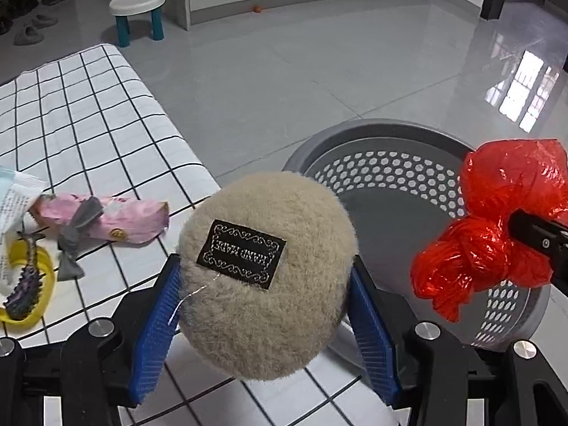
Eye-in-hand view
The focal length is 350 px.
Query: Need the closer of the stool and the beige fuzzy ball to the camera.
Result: The beige fuzzy ball
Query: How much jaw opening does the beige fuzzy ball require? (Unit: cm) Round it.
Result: Around 5 centimetres
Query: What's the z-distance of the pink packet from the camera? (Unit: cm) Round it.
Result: Around 25 centimetres
